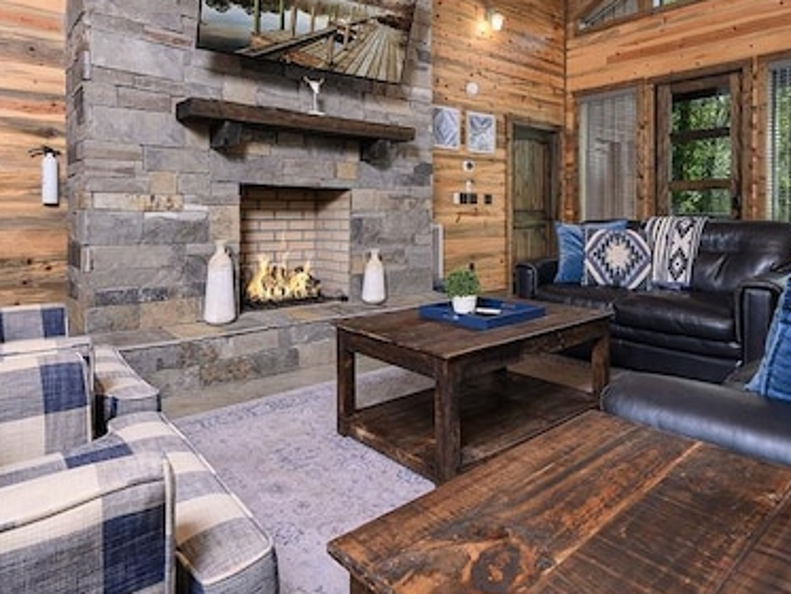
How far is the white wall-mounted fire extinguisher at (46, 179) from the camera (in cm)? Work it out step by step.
Opposite edges: (44, 145), (55, 207)
Actual size: about 35.8 cm
Apparent size = sqrt((55 - 44)^2 + (207 - 145)^2) = 63 px
Focal length: about 560 px
Depth = focal length * actual size / apparent size = 560 * 35.8 / 63 = 318.2 cm
